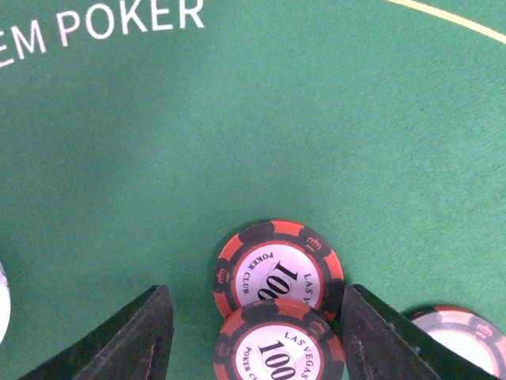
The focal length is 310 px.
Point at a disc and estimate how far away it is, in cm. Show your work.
Location: (278, 338)
Edges: (217, 339), (337, 339)
Apparent span = 337 - 217 = 120 px
True span ≈ 3.5 cm
Distance = focal length * true span / apparent span = 310 * 3.5 / 120 = 9.0 cm
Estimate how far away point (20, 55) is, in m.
0.10
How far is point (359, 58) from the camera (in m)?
0.09
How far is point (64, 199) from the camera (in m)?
0.10
